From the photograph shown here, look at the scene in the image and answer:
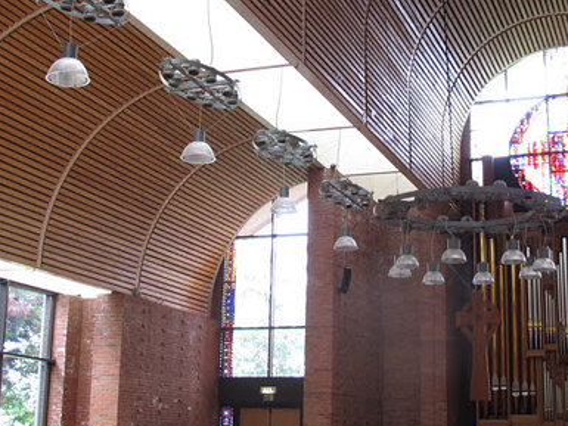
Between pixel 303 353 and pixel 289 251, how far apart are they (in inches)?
81.8

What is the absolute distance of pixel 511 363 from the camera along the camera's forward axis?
58.8 ft

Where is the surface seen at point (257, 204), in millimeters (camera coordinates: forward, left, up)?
(18889, 527, 177)

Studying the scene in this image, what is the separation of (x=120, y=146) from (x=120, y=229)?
1.82 metres

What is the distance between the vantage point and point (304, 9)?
37.9 feet

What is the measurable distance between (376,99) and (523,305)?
243 inches

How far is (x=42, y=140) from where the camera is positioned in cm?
1365

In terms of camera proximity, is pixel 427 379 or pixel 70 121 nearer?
pixel 70 121

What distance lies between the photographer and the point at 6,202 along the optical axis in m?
13.7

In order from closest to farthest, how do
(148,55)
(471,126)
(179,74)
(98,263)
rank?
(179,74) → (148,55) → (98,263) → (471,126)

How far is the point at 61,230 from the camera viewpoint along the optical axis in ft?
48.8

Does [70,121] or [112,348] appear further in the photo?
[112,348]

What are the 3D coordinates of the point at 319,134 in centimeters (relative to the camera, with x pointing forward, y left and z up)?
(1605, -60, 132)

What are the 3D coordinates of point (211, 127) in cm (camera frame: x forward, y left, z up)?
(1575, 120, 142)

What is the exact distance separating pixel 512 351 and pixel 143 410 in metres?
6.91

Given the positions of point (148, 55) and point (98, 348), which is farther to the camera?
point (98, 348)

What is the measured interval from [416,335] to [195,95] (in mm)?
10322

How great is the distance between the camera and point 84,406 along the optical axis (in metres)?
16.7

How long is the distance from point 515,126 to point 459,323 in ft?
25.7

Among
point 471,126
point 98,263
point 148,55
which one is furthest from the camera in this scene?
point 471,126

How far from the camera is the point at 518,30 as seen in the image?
1826cm

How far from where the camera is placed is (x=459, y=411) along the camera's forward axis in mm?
18537

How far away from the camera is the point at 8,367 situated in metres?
16.1
